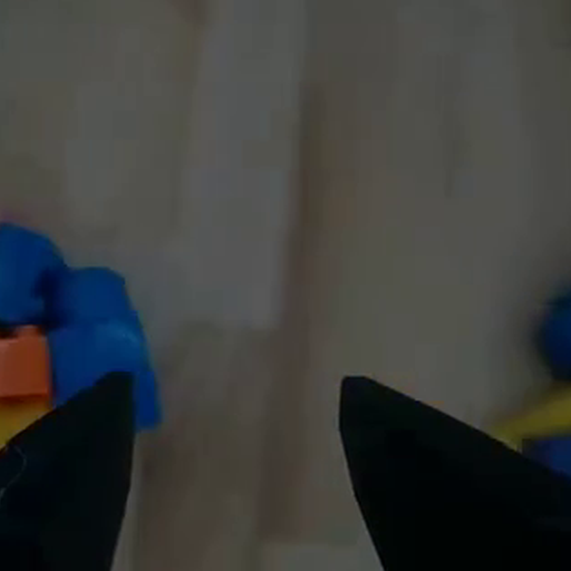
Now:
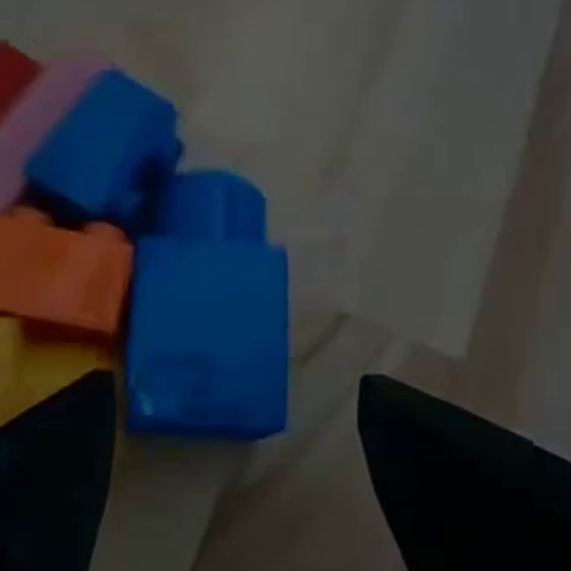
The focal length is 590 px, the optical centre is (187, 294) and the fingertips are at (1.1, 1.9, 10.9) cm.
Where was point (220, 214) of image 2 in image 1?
[95, 300]
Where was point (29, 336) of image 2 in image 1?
[0, 405]
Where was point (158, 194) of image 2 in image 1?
[53, 296]
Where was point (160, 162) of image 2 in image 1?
[49, 274]
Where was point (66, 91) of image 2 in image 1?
out of view
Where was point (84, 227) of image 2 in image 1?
[12, 332]
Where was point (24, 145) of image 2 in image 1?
out of view
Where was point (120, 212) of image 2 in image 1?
[32, 315]
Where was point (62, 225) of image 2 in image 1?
out of view
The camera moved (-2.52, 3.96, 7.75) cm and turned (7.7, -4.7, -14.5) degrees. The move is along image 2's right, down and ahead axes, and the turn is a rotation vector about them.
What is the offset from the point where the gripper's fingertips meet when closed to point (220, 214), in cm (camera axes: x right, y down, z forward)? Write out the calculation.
In image 1: (95, 300)
Lens distortion: small
Corrected for the turn = (95, 300) rotated by (-7.7, 4.7, 14.5) degrees = (135, 361)
Shift in y = 361 - 214 = 147 px
Pixels from centre = 361 - 294 = 67 px
Depth = (focal length · move down - pixels from centre · move ahead) / shift = (590 · 3.96 - 67 · 7.75) / 147 = (2336.4 - 519.25) / 147 = 1817.15 / 147 = 12.4 cm
Right of the camera = (x - centre x) · depth / focal length = (220 - 187) · 12.4 / 590 = 0.7 cm
Down from the camera = (y - centre y) · depth / focal length = (214 - 294) · 12.4 / 590 = -1.7 cm
From the fingertips = (right, down, depth) - fingertips = (0.7, -1.7, 12.4) - (1.1, 1.9, 10.9) = (-0.4, -3.6, 1.5) cm
Between the fingers? no
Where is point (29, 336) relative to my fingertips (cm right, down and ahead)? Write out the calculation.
In image 1: (0, 405)
Lens distortion: small
Corrected for the turn = (0, 405) rotated by (-7.7, 4.7, 14.5) degrees = (15, 440)
Shift in y = 440 - 336 = 104 px
Pixels from centre = 440 - 294 = 146 px
Depth = (focal length · move down - pixels from centre · move ahead) / shift = (590 · 3.96 - 146 · 7.75) / 104 = (2336.4 - 1131.5) / 104 = 1204.9 / 104 = 11.6 cm
Right of the camera = (x - centre x) · depth / focal length = (29 - 187) · 11.6 / 590 = -3.1 cm
Down from the camera = (y - centre y) · depth / focal length = (336 - 294) · 11.6 / 590 = 0.8 cm
From the fingertips = (right, down, depth) - fingertips = (-3.1, 0.8, 11.6) - (1.1, 1.9, 10.9) = (-4.2, -1.1, 0.7) cm
Between the fingers? maybe
